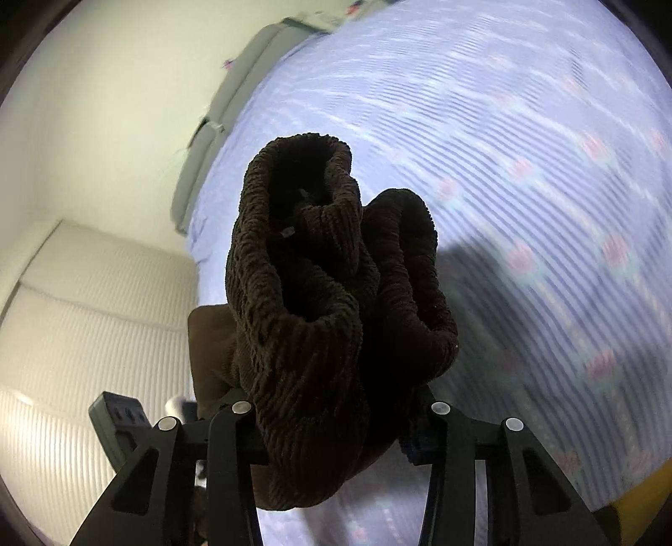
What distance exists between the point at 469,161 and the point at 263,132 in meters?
0.96

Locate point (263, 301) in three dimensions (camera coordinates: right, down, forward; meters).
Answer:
(-0.018, 0.003, 0.060)

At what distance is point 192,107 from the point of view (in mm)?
1355

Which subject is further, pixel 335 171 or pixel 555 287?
pixel 555 287

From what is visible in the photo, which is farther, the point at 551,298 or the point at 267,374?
the point at 551,298

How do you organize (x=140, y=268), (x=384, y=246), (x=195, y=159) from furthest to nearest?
(x=140, y=268) > (x=195, y=159) > (x=384, y=246)

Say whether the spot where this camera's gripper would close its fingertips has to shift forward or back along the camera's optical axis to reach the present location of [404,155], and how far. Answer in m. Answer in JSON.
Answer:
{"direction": "forward", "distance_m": 0.085}

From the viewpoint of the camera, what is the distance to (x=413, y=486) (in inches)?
5.07

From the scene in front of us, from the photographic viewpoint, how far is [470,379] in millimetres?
126

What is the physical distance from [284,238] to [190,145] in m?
2.06

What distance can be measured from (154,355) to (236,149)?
1.44 meters

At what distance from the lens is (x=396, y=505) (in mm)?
132

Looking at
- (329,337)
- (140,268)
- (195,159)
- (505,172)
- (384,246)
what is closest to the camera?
(329,337)

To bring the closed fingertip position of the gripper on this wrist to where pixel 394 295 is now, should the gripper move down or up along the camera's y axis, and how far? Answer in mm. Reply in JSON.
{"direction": "up", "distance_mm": 34}

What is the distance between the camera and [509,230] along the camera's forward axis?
0.418 feet

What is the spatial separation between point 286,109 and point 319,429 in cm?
92.3

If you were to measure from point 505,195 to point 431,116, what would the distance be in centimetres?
12.2

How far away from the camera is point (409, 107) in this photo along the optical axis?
221 mm

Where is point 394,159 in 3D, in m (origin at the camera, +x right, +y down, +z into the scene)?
(0.054, -0.123, 0.224)

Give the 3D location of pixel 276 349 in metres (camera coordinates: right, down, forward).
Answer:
(-0.015, 0.015, 0.059)

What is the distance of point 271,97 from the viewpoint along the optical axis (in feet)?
3.43

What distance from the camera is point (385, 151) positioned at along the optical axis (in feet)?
0.78

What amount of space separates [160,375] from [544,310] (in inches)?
74.08

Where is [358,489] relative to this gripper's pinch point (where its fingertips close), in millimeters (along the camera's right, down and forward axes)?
(15, 126, 30)

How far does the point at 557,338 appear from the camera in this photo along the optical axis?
9.3 centimetres

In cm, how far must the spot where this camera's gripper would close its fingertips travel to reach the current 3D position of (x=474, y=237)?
11.0
